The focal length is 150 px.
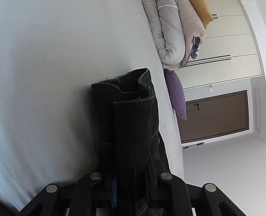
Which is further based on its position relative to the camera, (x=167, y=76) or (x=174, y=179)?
(x=167, y=76)

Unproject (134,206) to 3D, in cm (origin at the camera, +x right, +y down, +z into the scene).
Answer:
(0.1, 6.8, 8.6)

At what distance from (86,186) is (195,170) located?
252.3 centimetres

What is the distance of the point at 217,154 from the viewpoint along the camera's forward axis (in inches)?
91.61

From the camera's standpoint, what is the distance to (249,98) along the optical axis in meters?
2.40

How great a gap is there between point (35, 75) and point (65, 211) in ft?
0.27

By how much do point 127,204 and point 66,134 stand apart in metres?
0.07

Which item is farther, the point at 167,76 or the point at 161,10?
the point at 167,76

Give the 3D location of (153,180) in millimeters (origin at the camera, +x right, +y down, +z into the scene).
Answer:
(12, 42, 79)

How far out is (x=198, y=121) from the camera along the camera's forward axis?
9.389 ft

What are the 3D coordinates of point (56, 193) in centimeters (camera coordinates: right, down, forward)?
(-3.9, 4.4, 5.9)

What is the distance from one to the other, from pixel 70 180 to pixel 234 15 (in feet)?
10.09

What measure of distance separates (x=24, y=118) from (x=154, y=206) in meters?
0.08

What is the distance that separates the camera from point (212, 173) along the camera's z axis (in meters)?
1.91

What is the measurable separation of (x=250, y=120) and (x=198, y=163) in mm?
1621

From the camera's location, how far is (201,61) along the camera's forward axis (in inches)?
86.46

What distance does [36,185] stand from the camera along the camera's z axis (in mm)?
61

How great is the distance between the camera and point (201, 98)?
276.5 cm

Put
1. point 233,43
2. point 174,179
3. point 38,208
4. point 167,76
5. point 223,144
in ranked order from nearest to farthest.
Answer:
point 38,208 → point 174,179 → point 167,76 → point 233,43 → point 223,144

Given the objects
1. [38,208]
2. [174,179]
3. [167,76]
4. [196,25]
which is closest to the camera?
[38,208]

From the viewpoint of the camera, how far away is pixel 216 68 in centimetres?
214.7

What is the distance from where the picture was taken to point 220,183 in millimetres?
1635

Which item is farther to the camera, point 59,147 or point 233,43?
point 233,43
